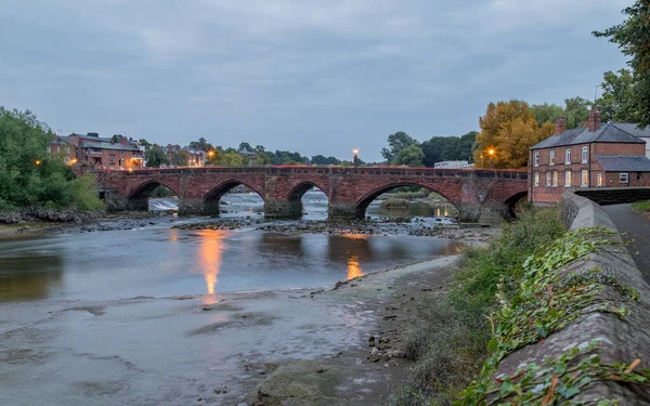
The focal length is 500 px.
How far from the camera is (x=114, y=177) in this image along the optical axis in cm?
7569

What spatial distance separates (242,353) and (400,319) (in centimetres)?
478

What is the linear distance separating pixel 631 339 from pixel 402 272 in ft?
64.6

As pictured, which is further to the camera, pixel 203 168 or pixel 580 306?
pixel 203 168

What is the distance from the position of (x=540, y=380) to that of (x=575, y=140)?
1943 inches

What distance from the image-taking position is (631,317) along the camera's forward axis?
3.62 m

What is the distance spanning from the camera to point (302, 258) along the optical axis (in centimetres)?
3134

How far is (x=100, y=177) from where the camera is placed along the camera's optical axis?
75.8 metres

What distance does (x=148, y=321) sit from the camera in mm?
15203

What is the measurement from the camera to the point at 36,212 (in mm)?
51125

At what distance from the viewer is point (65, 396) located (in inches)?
378

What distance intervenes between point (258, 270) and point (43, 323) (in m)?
12.8

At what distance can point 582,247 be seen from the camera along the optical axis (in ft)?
22.6

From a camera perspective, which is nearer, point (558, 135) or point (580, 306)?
point (580, 306)

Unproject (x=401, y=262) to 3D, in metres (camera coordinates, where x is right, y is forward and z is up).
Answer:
(4.50, 29.56, -3.51)

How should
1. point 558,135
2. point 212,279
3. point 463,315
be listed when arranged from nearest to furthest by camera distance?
point 463,315 → point 212,279 → point 558,135

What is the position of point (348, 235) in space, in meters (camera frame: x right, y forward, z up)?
(2.03, 43.62, -2.83)

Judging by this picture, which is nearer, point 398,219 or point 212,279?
point 212,279

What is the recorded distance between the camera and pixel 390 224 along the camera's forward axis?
172 feet

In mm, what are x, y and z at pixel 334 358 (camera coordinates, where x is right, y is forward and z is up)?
(205, 11141, -3467)

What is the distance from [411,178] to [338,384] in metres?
49.6

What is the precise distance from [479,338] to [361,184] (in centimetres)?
5132

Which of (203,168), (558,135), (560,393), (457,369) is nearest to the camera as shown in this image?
(560,393)
